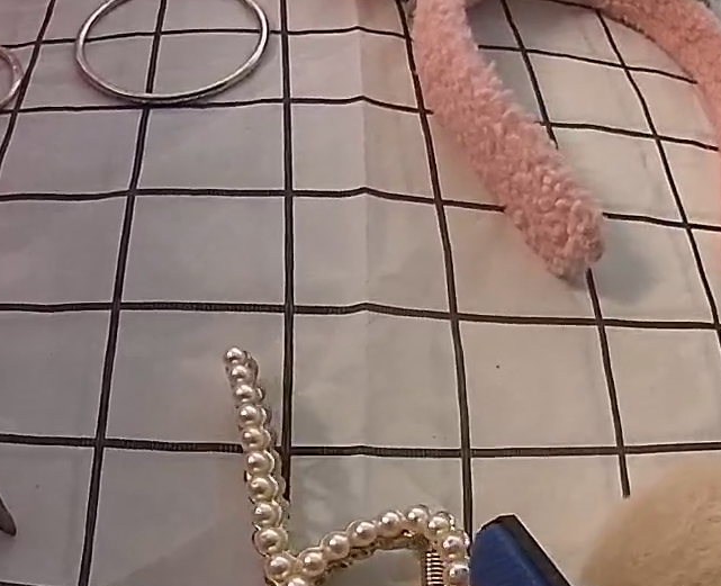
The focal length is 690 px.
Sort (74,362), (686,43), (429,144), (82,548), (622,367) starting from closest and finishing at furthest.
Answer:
1. (82,548)
2. (74,362)
3. (622,367)
4. (429,144)
5. (686,43)

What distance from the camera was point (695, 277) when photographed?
21.5 cm

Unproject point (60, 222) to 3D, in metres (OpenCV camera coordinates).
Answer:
(-0.089, -0.022, 0.192)

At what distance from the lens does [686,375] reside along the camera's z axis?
196 mm

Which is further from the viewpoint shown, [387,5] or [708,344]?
[387,5]

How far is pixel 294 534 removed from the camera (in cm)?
15.7

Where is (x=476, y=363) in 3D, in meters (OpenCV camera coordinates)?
(0.032, 0.019, 0.187)

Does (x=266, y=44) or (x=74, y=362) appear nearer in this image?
(x=74, y=362)

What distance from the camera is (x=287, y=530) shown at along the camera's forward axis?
15.5 cm

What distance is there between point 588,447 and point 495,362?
35 millimetres

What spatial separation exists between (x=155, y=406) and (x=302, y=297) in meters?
0.049

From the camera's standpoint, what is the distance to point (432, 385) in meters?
0.182

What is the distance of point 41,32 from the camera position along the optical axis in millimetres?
235

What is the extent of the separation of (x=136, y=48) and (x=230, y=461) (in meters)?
0.156

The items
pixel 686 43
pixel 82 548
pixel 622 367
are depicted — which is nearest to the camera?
pixel 82 548

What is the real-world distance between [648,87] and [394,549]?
20.9 centimetres

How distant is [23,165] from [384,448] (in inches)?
5.61

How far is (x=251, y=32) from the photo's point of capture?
9.54 inches

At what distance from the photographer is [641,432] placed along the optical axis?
18.5cm

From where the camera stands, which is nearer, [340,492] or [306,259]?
[340,492]

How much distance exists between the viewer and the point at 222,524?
0.511 feet

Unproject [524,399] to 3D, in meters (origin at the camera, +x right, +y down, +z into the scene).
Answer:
(0.046, 0.028, 0.184)

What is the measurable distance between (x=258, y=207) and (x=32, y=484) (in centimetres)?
10.2
